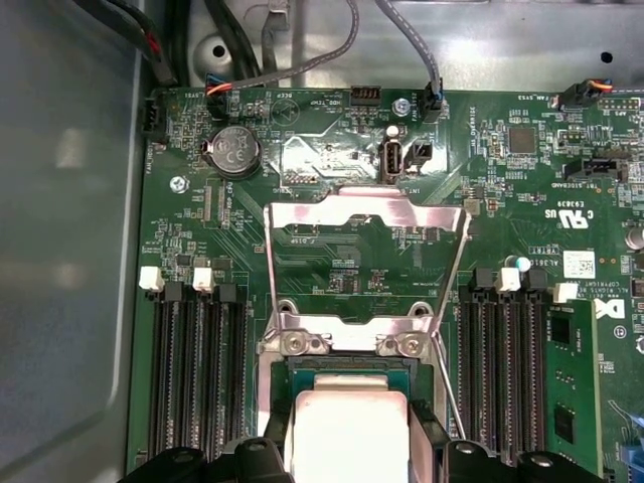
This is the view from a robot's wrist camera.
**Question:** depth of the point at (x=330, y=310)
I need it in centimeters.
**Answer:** roughly 16.4 cm

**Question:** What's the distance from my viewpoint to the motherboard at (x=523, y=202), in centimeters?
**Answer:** roughly 16.8 cm

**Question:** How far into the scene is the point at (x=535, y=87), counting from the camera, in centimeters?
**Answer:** roughly 18.5 cm

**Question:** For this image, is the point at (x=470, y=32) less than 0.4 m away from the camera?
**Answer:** yes

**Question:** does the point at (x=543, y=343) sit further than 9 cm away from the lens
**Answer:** yes

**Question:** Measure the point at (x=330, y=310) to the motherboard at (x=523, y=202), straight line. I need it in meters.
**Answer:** roughly 0.093 m

